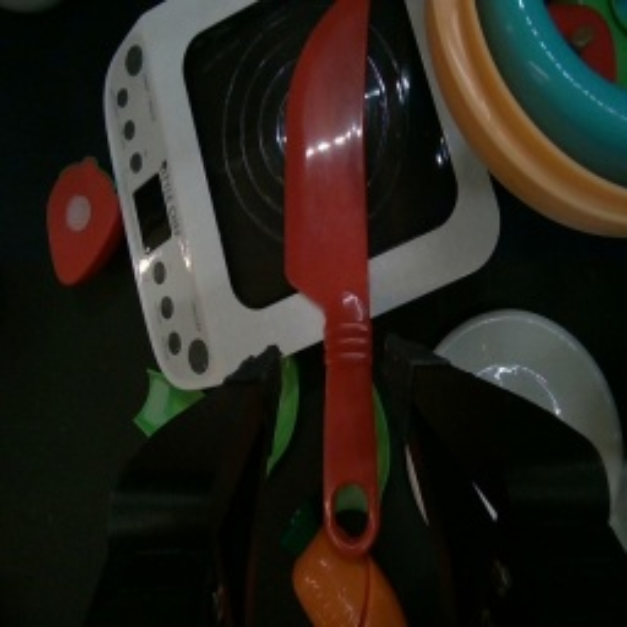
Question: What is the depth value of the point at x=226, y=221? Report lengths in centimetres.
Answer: roughly 18.9cm

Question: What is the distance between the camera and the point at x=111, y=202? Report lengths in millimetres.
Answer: roughly 211mm

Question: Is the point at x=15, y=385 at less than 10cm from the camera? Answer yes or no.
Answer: no

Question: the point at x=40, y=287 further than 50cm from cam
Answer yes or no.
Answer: no

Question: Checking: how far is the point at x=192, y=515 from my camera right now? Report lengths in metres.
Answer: roughly 0.070m

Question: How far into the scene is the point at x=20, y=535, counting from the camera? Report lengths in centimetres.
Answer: roughly 22.4cm

